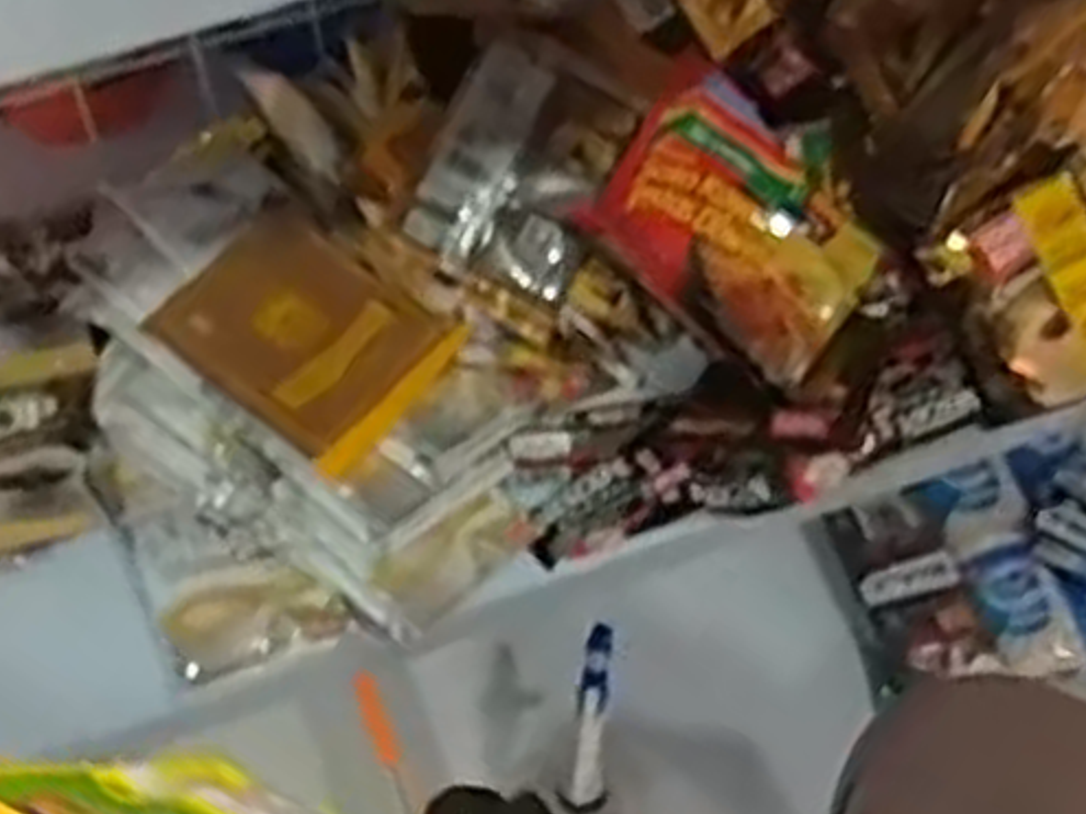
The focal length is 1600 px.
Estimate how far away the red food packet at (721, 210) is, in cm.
73.3
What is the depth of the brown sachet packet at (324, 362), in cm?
72.5
